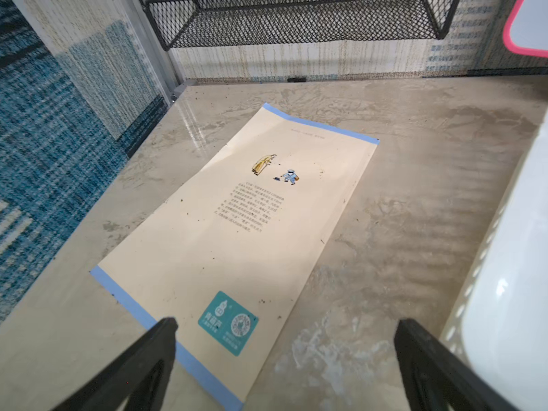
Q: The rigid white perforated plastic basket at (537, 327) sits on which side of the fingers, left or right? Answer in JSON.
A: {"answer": "right"}
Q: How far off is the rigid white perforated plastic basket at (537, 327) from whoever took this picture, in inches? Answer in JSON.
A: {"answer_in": 5.5}
